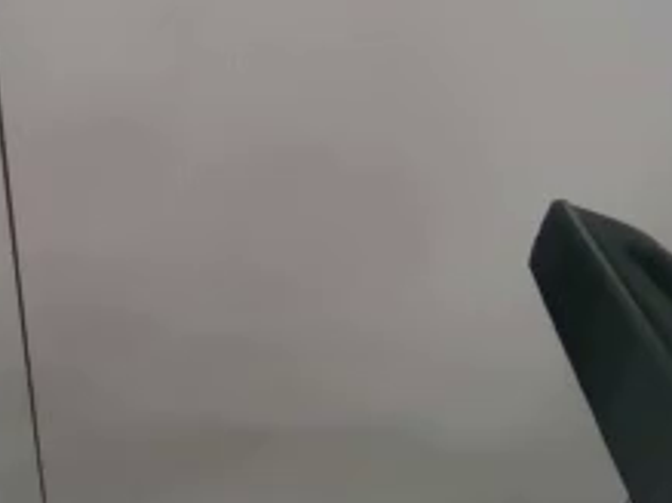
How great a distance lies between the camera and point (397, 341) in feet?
1.87

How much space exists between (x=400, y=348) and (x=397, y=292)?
0.05 metres

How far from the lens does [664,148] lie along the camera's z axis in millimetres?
509

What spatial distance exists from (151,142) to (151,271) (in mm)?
81

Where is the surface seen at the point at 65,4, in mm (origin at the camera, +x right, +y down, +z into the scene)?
(-106, -98, 387)

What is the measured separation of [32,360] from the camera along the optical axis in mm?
528

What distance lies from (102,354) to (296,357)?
0.11 meters

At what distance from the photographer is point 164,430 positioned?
0.59 metres

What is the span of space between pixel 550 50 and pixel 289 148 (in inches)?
4.54

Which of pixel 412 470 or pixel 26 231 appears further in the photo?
pixel 412 470

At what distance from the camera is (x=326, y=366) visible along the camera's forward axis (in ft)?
1.89

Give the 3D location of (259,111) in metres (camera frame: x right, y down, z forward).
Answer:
(-0.035, -0.061, 0.445)

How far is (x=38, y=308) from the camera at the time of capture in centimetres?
50.0

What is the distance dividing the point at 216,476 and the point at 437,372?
0.16m

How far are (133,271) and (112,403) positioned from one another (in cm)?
10.8

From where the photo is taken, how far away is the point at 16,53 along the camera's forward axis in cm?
39.6

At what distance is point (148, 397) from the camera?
57.0 centimetres

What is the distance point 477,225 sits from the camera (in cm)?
52.0

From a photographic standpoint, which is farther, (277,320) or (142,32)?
(277,320)

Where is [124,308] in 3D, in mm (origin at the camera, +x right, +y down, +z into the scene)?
(-110, 29, 512)
